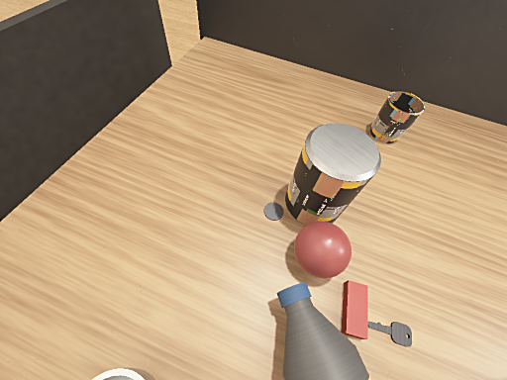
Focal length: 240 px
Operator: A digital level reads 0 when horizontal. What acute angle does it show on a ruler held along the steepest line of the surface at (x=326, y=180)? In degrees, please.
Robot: 89 deg
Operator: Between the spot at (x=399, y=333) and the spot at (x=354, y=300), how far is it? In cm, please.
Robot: 5 cm
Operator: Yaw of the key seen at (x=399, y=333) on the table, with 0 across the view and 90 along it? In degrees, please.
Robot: 17 deg
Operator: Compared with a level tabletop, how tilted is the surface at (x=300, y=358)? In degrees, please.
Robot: 49 deg
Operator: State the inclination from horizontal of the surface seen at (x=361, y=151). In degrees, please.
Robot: 0 deg
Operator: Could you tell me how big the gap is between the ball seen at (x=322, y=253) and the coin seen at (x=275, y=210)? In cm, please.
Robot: 4 cm
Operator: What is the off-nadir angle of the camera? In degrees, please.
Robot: 33 deg
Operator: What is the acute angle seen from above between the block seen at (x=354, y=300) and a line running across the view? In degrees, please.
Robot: 75 deg
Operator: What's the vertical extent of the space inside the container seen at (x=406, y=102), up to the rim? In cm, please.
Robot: 6 cm
